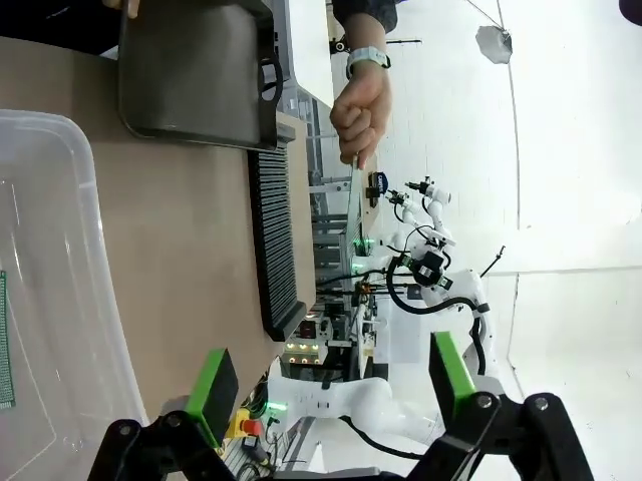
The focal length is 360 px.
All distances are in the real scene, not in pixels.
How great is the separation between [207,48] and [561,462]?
0.601m

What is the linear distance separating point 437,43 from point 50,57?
4.453 m

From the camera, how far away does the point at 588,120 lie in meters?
3.471

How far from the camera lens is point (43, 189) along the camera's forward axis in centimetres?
23.7

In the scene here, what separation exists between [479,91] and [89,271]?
14.694 feet

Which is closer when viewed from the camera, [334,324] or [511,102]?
[334,324]

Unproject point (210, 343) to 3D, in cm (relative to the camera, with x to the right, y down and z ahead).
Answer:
(-18.5, 16.3, 57.2)

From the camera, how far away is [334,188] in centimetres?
252.7

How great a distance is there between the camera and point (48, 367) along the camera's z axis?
26.5 cm

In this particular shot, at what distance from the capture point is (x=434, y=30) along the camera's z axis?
369.5 cm

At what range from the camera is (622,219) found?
3.610 metres

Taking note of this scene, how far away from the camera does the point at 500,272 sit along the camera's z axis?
4218 mm

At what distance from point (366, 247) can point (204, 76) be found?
260.9 cm

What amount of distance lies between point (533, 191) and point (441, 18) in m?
2.391

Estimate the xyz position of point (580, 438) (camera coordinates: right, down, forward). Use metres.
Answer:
(2.724, 2.027, 2.730)

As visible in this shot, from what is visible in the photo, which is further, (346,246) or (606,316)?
(606,316)

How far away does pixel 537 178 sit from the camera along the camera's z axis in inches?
151.18

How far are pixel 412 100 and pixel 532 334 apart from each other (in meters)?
3.446

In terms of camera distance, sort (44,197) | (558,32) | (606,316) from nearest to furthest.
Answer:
1. (44,197)
2. (558,32)
3. (606,316)

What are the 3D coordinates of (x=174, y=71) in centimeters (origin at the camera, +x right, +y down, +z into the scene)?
(-19.9, -23.6, 42.6)

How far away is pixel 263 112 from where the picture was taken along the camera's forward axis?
64.5 centimetres

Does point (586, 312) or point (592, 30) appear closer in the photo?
point (592, 30)

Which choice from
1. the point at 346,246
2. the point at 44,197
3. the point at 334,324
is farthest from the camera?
the point at 334,324
